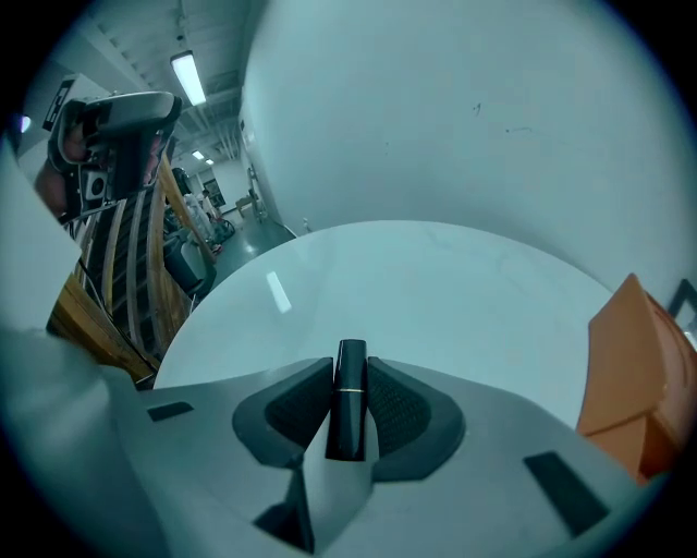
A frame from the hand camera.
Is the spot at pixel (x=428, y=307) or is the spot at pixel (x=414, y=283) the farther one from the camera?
spot at pixel (x=414, y=283)
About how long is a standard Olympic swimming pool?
A standard Olympic swimming pool is 50 metres long.
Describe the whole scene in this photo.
A gripper holds a slim dark tube over a round white tabletop beside a plain pale wall. An orange-brown object sits at the right edge, and at the left a hand holds a dark handheld device. Beyond that, a long room with ceiling lights stretches into the background.
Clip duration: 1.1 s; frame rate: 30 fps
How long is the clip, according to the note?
1.1 seconds
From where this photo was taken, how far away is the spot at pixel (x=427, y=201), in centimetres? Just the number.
36.7
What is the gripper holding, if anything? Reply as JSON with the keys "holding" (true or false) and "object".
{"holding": true, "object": "black lipstick-like tube with a thin gold band"}
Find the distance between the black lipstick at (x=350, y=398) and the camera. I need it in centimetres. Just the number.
9.5
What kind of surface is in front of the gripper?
It is a smooth, round white tabletop next to a pale wall.
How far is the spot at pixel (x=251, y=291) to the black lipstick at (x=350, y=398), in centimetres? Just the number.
19.6
